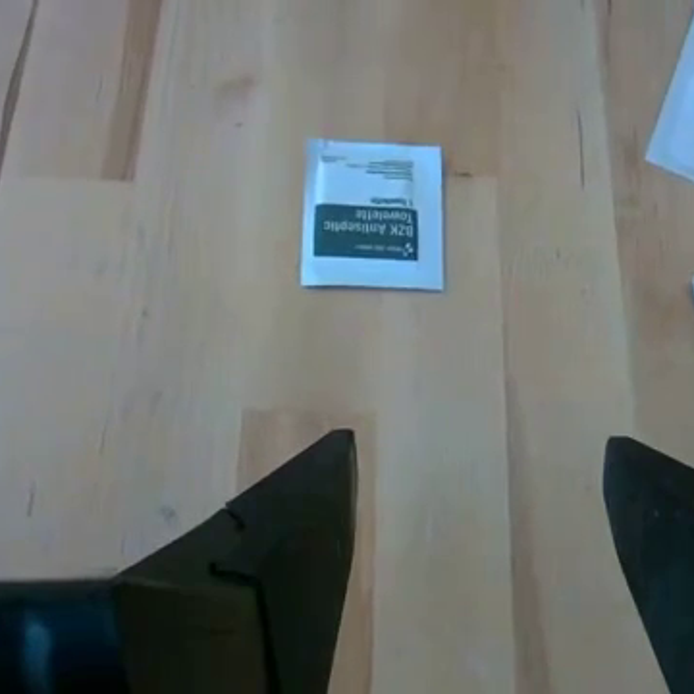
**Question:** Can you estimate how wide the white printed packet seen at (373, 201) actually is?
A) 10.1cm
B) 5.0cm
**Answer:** B)

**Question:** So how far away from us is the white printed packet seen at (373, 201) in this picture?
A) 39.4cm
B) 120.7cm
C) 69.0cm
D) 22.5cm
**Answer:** D)

